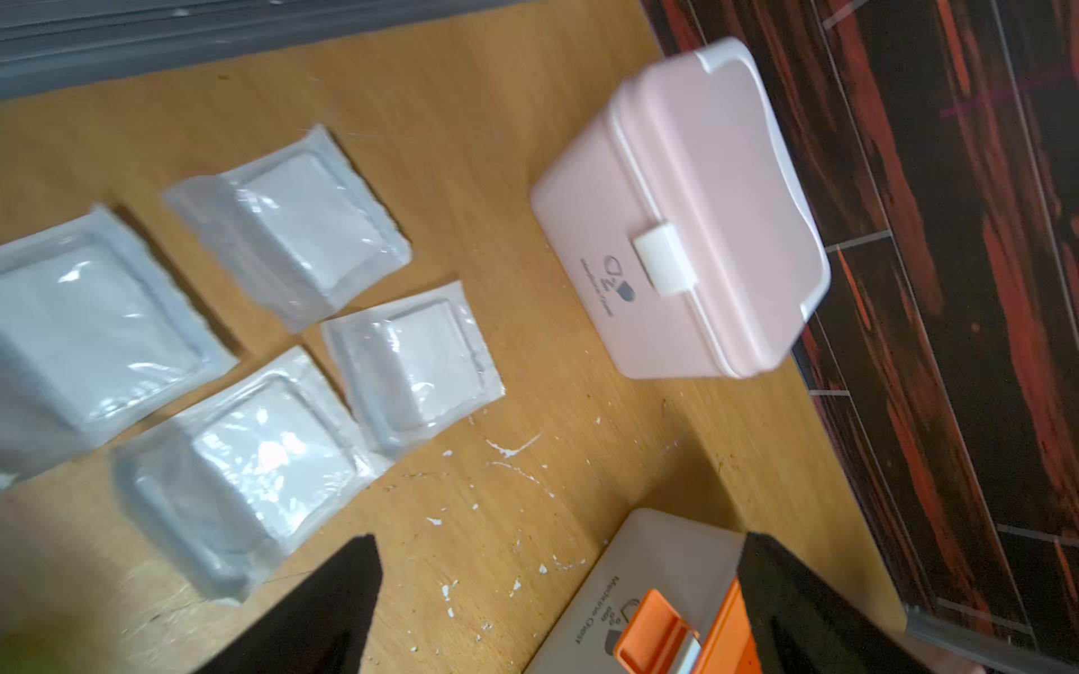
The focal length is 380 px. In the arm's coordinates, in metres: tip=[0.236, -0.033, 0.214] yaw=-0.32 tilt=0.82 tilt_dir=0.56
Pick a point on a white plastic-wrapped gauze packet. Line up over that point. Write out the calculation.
White plastic-wrapped gauze packet: pixel (290, 218)
Where the gripper would land: (386, 453)
Gap right in the picture ≈ -0.066 m
Gap up in the picture ≈ 0.145 m
Picture right, in the arm's axes = (cos(yaw), sin(yaw)) = (cos(-0.32), sin(-0.32)) = (0.949, -0.315)
Picture up, in the arm's axes = (-sin(yaw), cos(yaw)) = (0.315, 0.949)
Move = gap right * picture right + gap up * picture up = -0.066 * (0.949, -0.315) + 0.145 * (0.315, 0.949) = (-0.017, 0.158) m
Target = tip + move = (0.236, -0.033) + (-0.017, 0.158) = (0.219, 0.125) m
Distance to move = sqrt((-0.017)^2 + 0.158^2) = 0.159 m
Lined up already (within 0.02 m)? 0.159 >= 0.02, so no
